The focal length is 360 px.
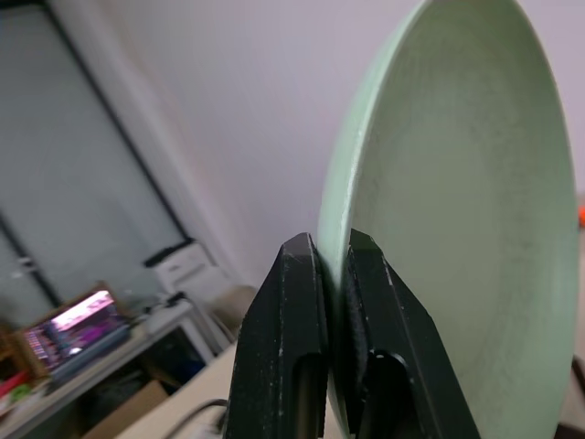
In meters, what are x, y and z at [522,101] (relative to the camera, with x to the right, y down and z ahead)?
(0.108, -0.054, 0.164)

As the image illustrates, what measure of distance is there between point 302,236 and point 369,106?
32 mm

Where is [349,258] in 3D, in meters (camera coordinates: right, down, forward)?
(0.013, 0.008, 0.074)

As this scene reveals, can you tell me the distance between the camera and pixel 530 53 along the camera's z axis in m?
0.149

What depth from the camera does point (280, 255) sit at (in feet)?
0.254

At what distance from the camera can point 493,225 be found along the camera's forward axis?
175 mm

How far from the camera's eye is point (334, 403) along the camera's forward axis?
0.245 ft

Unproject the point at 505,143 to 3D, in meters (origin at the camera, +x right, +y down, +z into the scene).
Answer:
(0.104, -0.036, 0.171)

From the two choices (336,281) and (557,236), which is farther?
(557,236)

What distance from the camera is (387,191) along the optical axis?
120 mm

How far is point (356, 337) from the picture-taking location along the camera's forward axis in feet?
0.210

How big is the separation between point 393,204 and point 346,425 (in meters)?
0.073

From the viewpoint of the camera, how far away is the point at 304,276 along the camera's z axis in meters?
0.070

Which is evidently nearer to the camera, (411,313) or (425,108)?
(411,313)

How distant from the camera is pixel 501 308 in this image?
17.8 cm

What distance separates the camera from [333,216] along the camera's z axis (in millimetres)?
77

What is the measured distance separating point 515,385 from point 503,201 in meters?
0.087

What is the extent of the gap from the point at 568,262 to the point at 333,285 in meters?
0.181

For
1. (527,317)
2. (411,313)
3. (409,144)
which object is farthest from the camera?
(527,317)

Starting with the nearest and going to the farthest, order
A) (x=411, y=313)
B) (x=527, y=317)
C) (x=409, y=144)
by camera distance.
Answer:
(x=411, y=313) < (x=409, y=144) < (x=527, y=317)

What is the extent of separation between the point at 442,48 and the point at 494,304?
123 mm

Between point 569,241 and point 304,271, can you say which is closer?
point 304,271

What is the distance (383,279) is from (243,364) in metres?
0.030
